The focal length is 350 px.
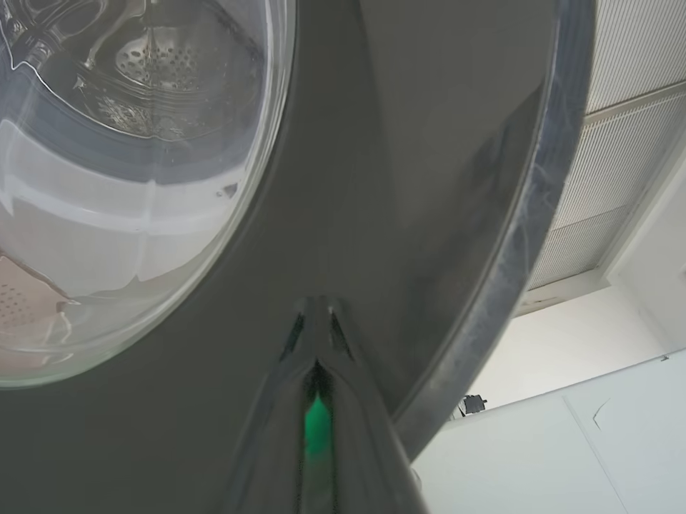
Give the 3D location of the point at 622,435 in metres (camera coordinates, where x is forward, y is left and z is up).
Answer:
(1.282, -0.992, -0.635)

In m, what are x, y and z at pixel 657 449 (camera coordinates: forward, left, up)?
(1.226, -1.077, -0.661)

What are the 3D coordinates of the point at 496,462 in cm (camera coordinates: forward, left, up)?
(137.3, -58.4, -78.5)

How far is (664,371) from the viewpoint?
1.32m

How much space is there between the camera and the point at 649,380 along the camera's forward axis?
4.363 ft

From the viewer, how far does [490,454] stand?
1394mm

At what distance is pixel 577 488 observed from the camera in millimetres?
1252

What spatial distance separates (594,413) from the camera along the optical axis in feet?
4.40

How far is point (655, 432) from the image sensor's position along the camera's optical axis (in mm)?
1250

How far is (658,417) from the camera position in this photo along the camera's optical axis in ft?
4.15

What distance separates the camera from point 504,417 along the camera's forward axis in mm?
1438

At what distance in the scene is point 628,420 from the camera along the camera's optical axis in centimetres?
129.5
